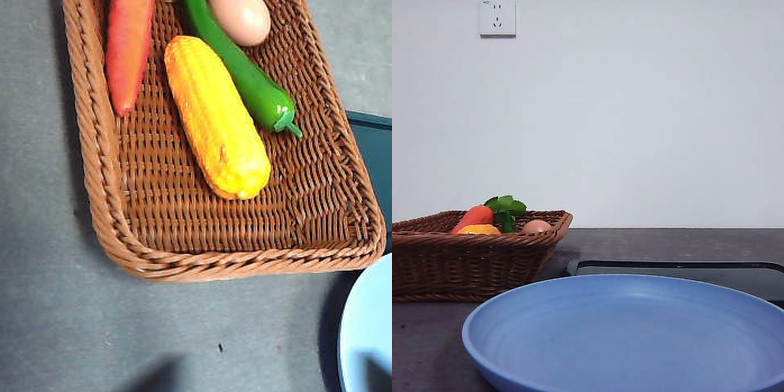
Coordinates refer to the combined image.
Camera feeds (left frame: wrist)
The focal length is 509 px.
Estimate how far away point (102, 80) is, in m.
0.308
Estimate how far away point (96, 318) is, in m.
0.302
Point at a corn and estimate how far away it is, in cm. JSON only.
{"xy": [216, 117], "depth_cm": 33.6}
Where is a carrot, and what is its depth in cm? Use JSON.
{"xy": [130, 34], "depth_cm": 34.8}
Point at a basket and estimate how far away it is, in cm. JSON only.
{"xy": [230, 212], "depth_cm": 36.6}
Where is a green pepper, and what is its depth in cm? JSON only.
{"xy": [242, 66], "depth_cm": 39.4}
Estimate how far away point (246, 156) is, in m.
0.328
